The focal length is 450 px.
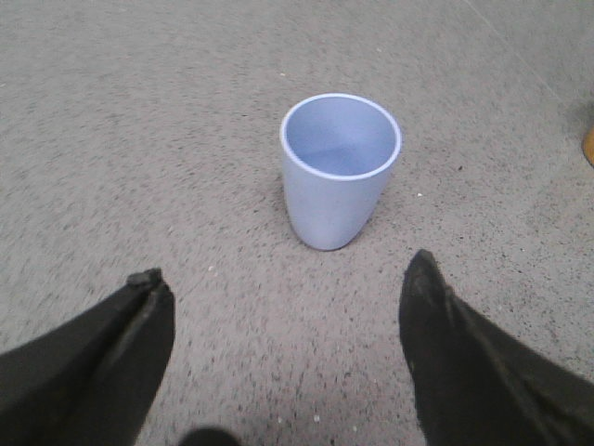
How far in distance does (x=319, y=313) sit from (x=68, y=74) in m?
0.370

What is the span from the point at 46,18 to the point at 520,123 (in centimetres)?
54.8

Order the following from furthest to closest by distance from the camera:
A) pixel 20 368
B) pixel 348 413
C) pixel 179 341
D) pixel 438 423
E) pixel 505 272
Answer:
pixel 505 272, pixel 179 341, pixel 348 413, pixel 438 423, pixel 20 368

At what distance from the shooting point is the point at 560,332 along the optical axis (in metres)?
0.330

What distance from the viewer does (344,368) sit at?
0.309 m

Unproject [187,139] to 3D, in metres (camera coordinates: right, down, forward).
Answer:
(-0.105, -0.059, 0.433)

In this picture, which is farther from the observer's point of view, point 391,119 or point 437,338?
point 391,119

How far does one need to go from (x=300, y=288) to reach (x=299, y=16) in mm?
374

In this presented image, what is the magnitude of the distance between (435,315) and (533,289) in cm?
29.8

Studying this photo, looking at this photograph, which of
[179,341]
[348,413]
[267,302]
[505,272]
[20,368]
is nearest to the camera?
[20,368]

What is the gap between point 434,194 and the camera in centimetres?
40.4

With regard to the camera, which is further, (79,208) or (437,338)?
(79,208)

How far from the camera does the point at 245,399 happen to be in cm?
29.5

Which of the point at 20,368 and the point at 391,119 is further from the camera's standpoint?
the point at 391,119

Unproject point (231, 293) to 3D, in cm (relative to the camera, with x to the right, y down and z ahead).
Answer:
(-4.9, 6.7, 33.9)

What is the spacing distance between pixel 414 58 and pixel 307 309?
0.337 m

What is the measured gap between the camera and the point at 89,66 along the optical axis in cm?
49.4

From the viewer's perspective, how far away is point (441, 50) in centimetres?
53.9

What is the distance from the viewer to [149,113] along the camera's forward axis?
453mm

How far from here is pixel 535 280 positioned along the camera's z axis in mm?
355

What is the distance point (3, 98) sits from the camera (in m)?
0.458

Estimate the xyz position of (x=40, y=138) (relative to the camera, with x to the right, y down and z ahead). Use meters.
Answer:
(-0.239, -0.059, 0.427)

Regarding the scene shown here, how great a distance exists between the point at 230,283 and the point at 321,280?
0.227 feet
